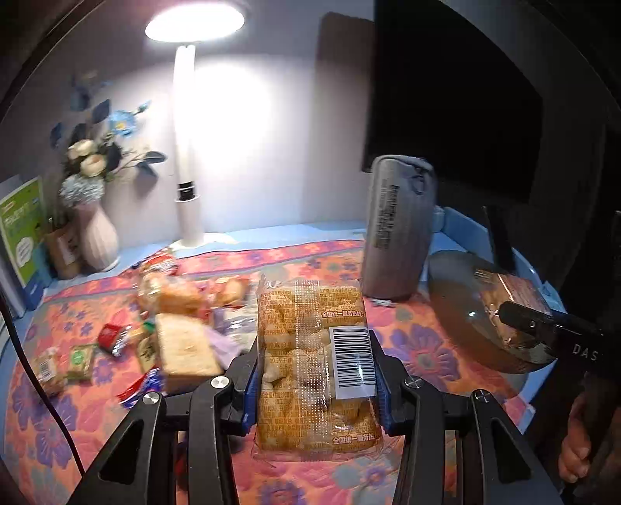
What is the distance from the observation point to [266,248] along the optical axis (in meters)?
0.440

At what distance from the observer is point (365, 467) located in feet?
0.533

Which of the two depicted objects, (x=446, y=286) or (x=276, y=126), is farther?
(x=276, y=126)

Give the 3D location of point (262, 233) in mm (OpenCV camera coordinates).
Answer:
(-114, -95, 534)

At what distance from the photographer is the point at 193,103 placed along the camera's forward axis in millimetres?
343

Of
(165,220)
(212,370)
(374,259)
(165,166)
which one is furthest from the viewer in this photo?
(165,220)

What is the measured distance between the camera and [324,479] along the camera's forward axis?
15.4 cm

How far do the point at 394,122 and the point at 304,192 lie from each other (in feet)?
0.871

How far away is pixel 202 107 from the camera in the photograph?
356 mm

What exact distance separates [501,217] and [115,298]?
0.817 metres

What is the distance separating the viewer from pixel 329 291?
0.360ft

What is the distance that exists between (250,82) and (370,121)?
0.257m

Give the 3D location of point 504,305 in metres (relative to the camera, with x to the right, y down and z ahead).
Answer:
(0.155, 0.024, 0.146)

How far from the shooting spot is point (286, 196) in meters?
0.539

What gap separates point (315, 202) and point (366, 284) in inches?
11.86

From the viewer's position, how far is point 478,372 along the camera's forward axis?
240 millimetres

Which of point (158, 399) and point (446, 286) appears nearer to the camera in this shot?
point (158, 399)
